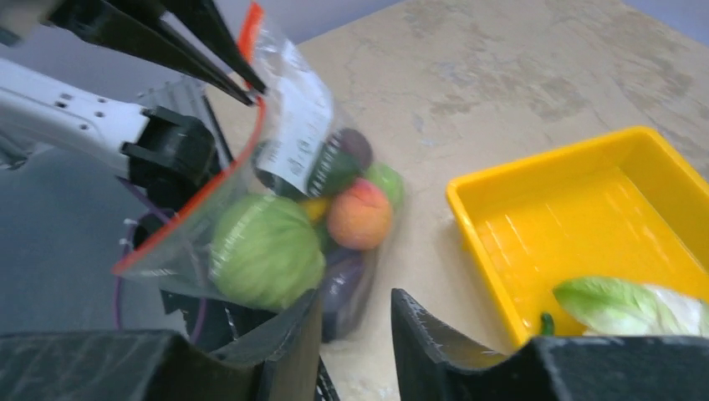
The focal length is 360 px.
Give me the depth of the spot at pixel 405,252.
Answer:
about 42.6 cm
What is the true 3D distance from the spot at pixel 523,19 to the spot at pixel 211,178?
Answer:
about 57.7 cm
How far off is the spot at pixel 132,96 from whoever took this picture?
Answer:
about 62.0 cm
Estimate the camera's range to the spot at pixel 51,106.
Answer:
about 32.5 cm
